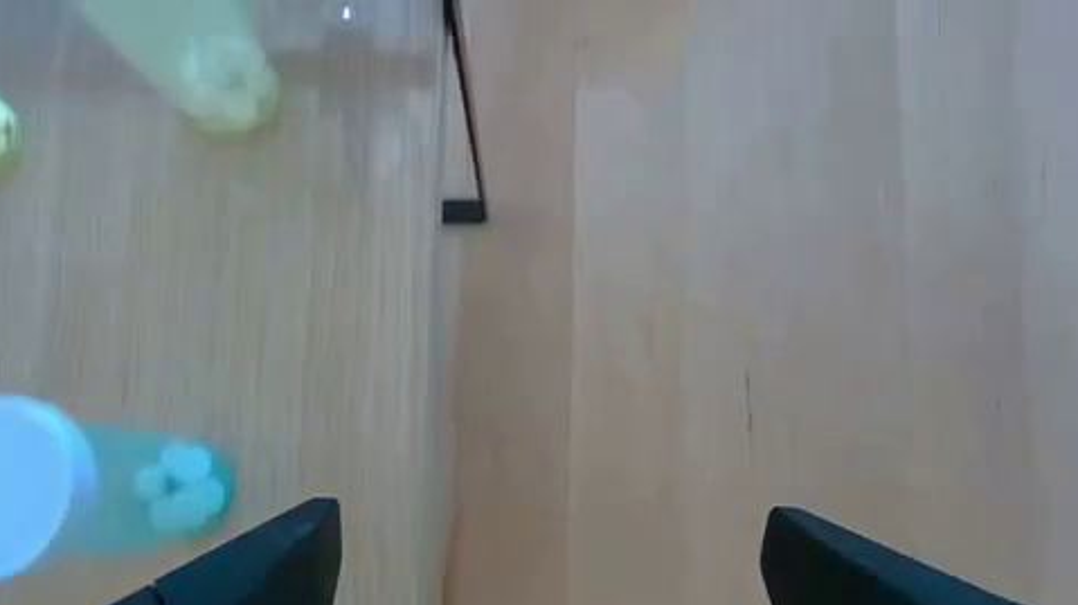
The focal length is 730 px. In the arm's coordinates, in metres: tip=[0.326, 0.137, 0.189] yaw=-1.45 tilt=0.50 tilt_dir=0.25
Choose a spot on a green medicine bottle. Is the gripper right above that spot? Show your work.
Green medicine bottle: at (12, 482)
Where the gripper would land: (551, 527)
Error right in the picture: about -0.084 m
Error up in the picture: about 0.009 m
Picture right, in the arm's axes = (cos(yaw), sin(yaw)) = (cos(-1.45), sin(-1.45)) = (0.121, -0.993)
Picture up, in the arm's axes = (-sin(yaw), cos(yaw)) = (0.993, 0.121)
Move = error right * picture right + error up * picture up = -0.084 * (0.121, -0.993) + 0.009 * (0.993, 0.121) = (-0.001, 0.085) m
New position = tip + move = (0.326, 0.137) + (-0.001, 0.085) = (0.325, 0.222) m
Length of the move = sqrt((-0.001)^2 + 0.085^2) = 0.085 m
Lined up (within 0.02 m)? 0.085 >= 0.02, so no
